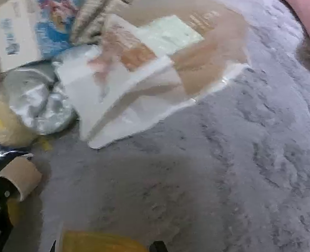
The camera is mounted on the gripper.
The photo places the surface at (54, 137) at a depth of 231 mm.
The distance between the lens and the grey rug at pixel (285, 189) is 137 mm.
The grey rug at pixel (285, 189) and the surface at (249, 62) sit about 120 mm from each other.
Measured from the camera, the surface at (282, 62) is 196 mm away.
The z-distance from the camera to the surface at (249, 62) is 207 mm.
Depth comparison of the surface at (299, 137) and the surface at (276, 91): the farther is the surface at (276, 91).
The camera depth at the surface at (263, 36) is 222 mm.
